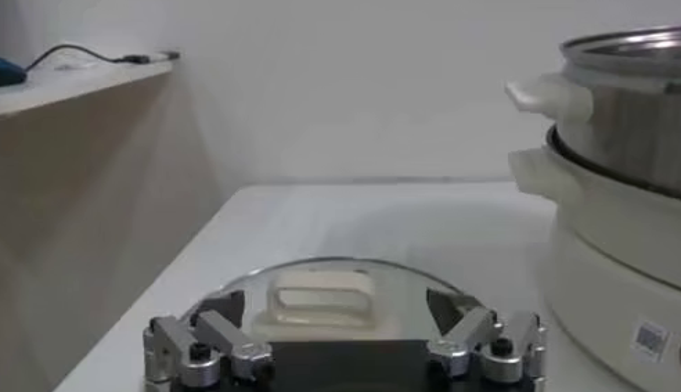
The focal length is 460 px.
[INFO] true distance the point at [69, 306] to the small square code sticker at [649, 338]: 0.992 metres
[INFO] depth of the small square code sticker at [649, 338]: 0.297 metres
[INFO] greater camera distance (the point at [69, 306], the point at [295, 234]): the point at [69, 306]
[INFO] the point at [139, 205] range from camera: 0.803 metres
[INFO] greater camera distance (the point at [546, 15], the point at [105, 176]): the point at [105, 176]
[INFO] the point at [105, 176] / the point at [295, 234] distance: 0.429 metres
